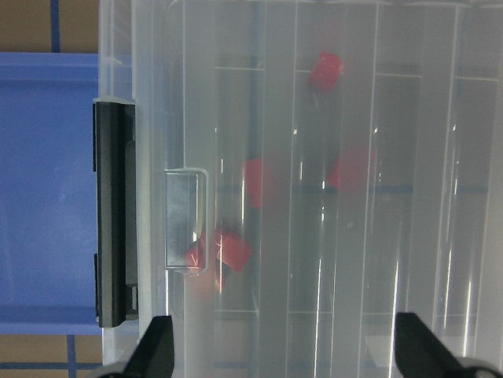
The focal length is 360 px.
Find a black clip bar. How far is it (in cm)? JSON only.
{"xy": [114, 213], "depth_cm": 28.0}
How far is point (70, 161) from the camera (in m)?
0.446
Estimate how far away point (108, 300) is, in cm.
28.7
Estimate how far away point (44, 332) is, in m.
0.454
